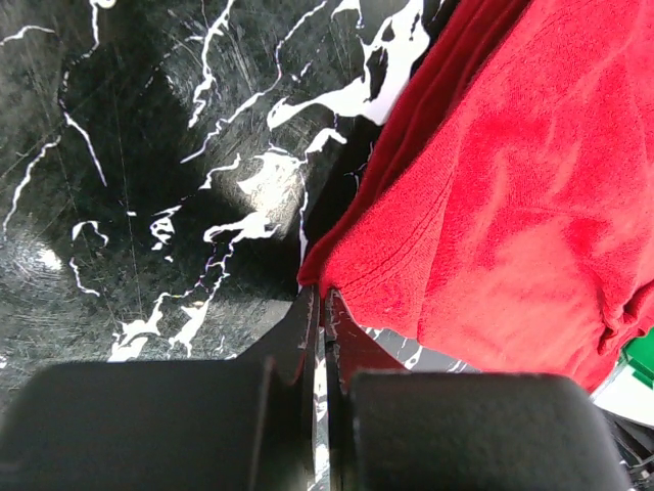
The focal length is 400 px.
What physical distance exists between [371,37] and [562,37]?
3.18 inches

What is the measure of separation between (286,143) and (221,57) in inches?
1.13

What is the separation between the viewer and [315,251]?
135mm

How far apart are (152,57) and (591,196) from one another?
0.20m

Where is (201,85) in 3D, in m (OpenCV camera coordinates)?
(-0.030, -0.039, 0.093)

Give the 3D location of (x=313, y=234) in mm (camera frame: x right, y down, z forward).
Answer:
(-5, -5, 137)

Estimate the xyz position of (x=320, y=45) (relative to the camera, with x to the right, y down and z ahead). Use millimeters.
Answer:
(-2, -53, 104)

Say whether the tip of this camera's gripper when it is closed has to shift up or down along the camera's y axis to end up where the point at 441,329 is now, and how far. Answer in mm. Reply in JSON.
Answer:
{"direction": "down", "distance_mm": 21}

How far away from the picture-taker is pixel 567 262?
0.841 ft

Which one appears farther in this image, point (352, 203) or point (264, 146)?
point (352, 203)

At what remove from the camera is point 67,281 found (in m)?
0.10

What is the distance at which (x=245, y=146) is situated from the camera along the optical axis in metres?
0.11

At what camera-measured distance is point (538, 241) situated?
0.21 m

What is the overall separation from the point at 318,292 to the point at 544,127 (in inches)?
4.41

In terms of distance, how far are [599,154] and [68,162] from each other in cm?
21.0

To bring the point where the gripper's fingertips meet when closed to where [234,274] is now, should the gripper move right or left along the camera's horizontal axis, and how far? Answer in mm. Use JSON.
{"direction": "left", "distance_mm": 28}

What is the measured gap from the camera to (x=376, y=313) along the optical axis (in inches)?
6.25

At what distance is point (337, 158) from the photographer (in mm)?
126

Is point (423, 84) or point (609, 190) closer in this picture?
point (423, 84)

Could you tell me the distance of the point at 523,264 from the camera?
0.714 ft

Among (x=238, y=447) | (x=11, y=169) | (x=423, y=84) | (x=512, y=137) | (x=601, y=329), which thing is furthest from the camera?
(x=601, y=329)

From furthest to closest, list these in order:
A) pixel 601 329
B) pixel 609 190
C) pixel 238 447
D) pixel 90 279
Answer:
1. pixel 601 329
2. pixel 609 190
3. pixel 90 279
4. pixel 238 447

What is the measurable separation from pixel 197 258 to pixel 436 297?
0.360ft

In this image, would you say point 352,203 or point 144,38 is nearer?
point 144,38

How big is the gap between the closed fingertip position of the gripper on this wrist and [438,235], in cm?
5.1

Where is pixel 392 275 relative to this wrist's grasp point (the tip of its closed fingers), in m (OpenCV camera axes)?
(0.026, -0.009, 0.001)

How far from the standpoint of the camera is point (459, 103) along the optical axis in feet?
0.41
